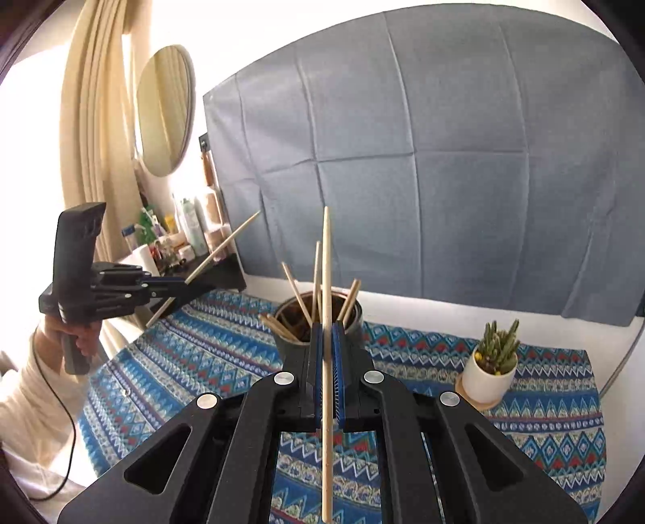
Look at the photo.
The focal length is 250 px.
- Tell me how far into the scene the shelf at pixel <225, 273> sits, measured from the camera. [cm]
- 78.9 cm
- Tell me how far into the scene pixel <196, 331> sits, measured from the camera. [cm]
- 55.1 cm
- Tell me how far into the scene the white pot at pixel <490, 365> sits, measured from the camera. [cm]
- 25.2 cm
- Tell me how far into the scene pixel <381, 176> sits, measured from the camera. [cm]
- 44.1 cm
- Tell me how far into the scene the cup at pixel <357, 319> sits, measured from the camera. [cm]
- 26.2 cm
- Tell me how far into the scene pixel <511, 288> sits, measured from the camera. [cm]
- 38.7 cm
